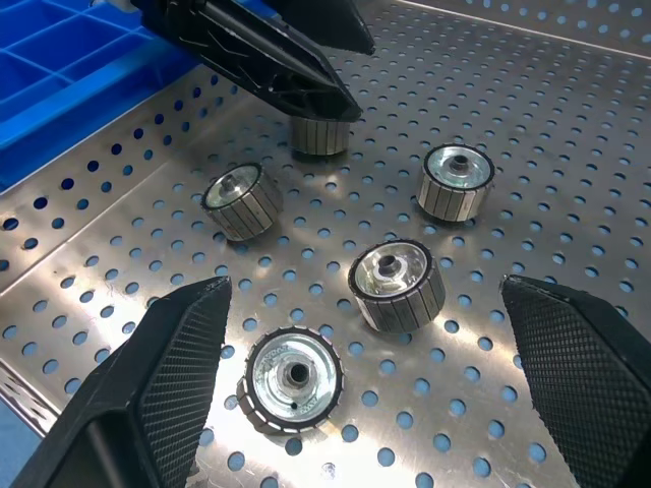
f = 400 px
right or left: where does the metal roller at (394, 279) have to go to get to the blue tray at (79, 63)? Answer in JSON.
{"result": "left"}
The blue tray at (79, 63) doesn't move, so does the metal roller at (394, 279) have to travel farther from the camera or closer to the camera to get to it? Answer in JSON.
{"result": "farther"}
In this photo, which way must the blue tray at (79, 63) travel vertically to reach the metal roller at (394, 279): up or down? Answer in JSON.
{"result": "down"}
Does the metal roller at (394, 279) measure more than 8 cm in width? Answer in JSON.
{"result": false}
